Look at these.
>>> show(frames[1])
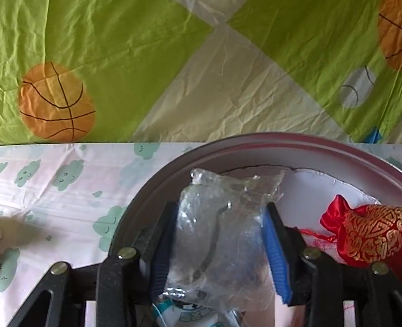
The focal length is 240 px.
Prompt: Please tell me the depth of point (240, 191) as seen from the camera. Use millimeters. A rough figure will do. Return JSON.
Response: {"result_mm": 125}

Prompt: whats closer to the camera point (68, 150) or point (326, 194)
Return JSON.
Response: {"result": "point (326, 194)"}

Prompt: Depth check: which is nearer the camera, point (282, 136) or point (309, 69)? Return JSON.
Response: {"result": "point (282, 136)"}

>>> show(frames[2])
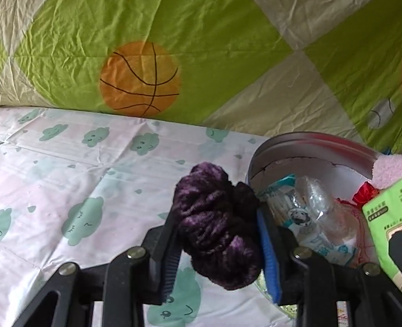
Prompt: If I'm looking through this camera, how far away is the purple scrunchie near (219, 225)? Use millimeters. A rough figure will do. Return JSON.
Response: {"result_mm": 94}

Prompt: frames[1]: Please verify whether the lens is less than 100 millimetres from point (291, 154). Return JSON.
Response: {"result": false}

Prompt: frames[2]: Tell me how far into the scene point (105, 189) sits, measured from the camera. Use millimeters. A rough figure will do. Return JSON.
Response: {"result_mm": 275}

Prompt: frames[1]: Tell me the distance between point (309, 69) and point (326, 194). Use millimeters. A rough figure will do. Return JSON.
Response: {"result_mm": 174}

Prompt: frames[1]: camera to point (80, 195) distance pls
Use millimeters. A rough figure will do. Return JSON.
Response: {"result_mm": 272}

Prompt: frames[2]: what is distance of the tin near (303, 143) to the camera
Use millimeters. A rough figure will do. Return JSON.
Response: {"result_mm": 319}

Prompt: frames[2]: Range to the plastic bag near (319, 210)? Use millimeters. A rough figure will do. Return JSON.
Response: {"result_mm": 184}

